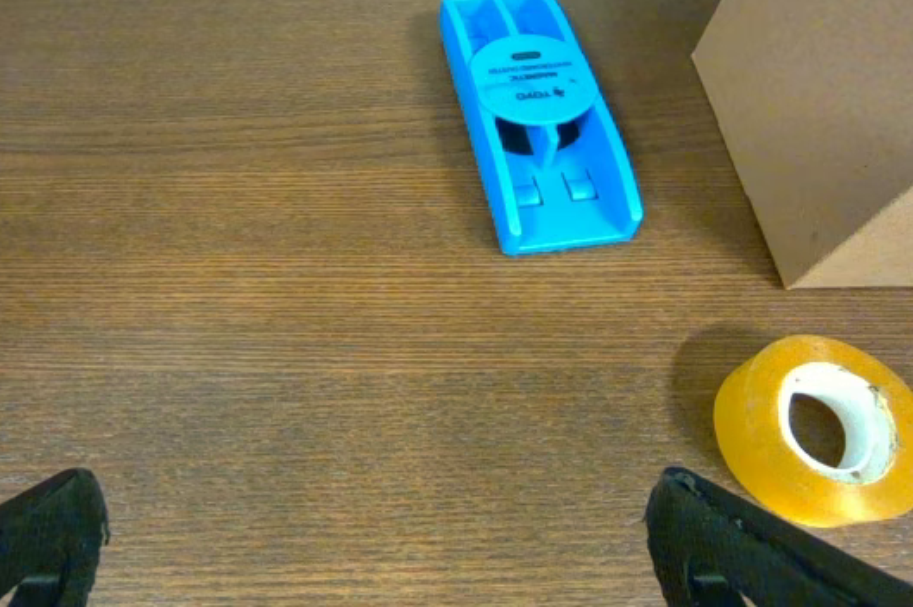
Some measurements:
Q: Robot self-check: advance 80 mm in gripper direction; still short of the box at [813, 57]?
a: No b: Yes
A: b
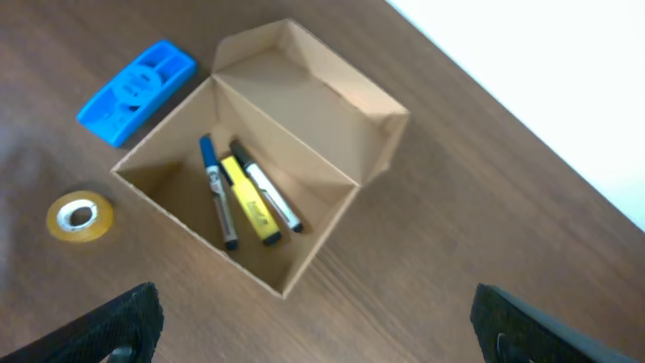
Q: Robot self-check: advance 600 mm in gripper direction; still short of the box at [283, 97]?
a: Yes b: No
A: b
